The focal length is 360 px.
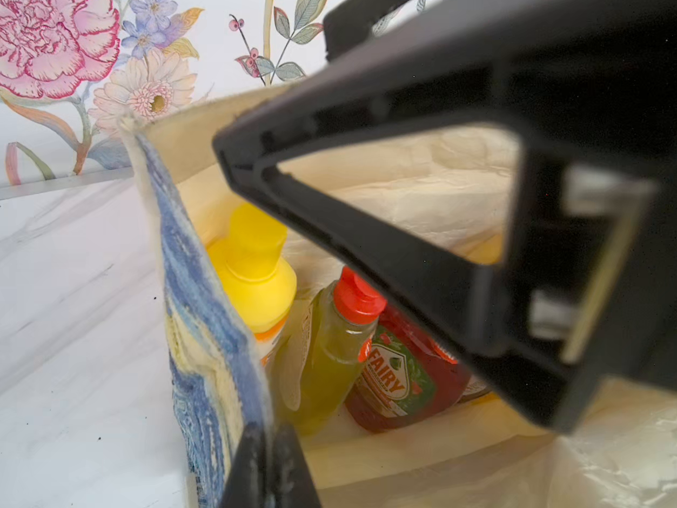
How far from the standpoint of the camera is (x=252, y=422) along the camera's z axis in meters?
0.09

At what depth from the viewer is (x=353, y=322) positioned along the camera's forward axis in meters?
0.21

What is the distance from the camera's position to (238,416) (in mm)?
108

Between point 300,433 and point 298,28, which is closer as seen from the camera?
point 300,433

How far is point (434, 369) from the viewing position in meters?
0.28

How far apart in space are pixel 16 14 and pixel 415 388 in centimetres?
47.1

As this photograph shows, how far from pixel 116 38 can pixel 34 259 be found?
24.3 cm

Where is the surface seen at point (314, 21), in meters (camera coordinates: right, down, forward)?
(-0.034, -0.286, 0.471)

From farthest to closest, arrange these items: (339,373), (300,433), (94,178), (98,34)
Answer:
1. (94,178)
2. (98,34)
3. (300,433)
4. (339,373)

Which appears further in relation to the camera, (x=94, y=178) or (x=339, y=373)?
(x=94, y=178)

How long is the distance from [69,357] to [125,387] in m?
0.06

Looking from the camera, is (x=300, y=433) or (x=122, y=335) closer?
(x=300, y=433)

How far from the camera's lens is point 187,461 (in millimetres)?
303

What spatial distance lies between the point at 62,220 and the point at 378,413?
0.40 meters

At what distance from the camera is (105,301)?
0.35 metres

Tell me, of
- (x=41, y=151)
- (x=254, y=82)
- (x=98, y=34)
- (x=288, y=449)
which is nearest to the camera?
(x=288, y=449)

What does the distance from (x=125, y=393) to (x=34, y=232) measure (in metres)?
0.21

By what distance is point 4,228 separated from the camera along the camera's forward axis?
13.71 inches

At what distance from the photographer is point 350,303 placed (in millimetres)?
208

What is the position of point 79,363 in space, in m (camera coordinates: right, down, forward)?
(-0.245, 0.098, 0.310)

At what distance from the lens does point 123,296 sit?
0.36 meters

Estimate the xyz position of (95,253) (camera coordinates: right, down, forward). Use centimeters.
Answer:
(-27.5, 0.0, 37.0)

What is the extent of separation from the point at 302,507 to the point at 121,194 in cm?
46.0
